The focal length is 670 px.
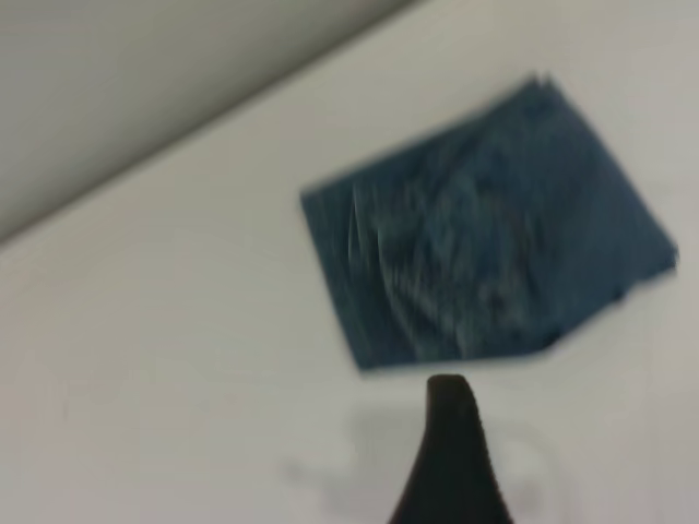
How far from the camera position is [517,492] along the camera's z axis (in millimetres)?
512

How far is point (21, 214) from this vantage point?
0.641 meters

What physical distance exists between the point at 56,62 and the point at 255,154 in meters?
0.182

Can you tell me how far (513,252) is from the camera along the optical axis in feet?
1.759

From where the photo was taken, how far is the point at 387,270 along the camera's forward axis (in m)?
0.564

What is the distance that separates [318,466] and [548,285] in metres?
0.231

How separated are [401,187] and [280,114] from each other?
0.486 ft

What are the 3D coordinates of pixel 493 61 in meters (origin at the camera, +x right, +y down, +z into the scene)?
(0.128, -0.196, 0.633)

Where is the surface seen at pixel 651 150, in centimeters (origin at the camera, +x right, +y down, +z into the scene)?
(24.9, -10.1, 57.2)

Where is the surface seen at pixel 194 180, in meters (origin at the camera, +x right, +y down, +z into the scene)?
(-0.151, -0.083, 0.626)

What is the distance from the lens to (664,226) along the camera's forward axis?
550 millimetres

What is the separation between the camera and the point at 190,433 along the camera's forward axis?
543 mm

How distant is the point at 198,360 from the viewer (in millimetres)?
565

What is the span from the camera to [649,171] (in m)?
0.565

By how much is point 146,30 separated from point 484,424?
0.414 metres

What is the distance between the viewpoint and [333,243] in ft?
1.914

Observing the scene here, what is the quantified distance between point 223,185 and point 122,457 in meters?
0.252

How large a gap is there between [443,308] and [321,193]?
0.505ft
